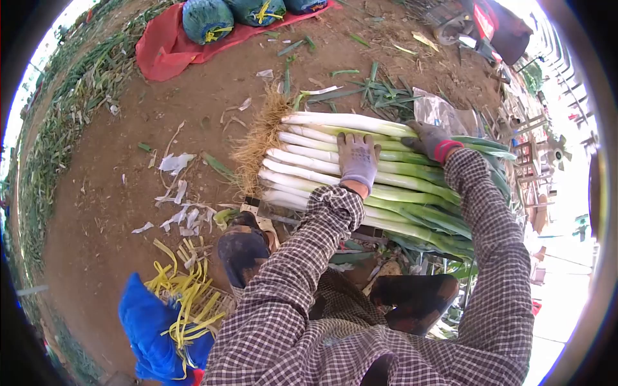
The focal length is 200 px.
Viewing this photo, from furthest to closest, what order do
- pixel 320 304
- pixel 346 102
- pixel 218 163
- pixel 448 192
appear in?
pixel 346 102 > pixel 218 163 > pixel 320 304 > pixel 448 192

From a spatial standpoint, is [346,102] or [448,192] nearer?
[448,192]

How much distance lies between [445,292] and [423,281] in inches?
3.96

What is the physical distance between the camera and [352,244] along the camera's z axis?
31.82 inches

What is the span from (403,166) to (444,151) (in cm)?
10.5

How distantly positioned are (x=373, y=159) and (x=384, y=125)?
115mm

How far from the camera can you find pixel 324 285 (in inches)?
25.12

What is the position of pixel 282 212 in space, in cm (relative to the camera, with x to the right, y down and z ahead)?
(-6.2, 5.5, 61.1)

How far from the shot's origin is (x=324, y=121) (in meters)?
0.458

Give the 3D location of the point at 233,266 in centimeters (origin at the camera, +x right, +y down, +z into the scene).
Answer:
(-12.5, 13.0, 33.0)

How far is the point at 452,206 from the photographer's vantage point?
371 millimetres

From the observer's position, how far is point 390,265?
0.781 meters

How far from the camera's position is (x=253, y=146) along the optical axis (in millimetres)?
435

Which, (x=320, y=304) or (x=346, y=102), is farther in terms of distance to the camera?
(x=346, y=102)

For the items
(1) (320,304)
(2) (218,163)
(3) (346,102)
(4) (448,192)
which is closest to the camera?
(4) (448,192)

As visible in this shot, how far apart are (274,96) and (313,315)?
543mm

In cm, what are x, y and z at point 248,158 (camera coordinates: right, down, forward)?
(-12.4, -8.3, 44.2)

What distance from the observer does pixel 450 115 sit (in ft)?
3.116

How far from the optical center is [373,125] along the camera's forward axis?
0.438m

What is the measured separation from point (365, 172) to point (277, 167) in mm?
197

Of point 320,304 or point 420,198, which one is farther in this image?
point 320,304

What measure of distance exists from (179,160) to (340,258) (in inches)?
33.73

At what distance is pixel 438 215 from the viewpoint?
388 millimetres
